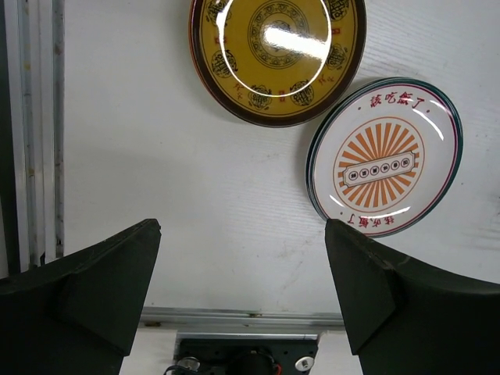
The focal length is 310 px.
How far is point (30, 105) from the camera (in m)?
0.295
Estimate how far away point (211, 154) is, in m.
0.313
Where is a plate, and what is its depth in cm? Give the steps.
Location: (276, 60)
Edges: (194, 63), (358, 63)
Size in the image = 358 - 194 = 164 px
True size: about 14.5 cm
Distance from the camera = focal length * true size / size in the image = 310 * 14.5 / 164 = 27.4 cm
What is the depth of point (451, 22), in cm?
30.6
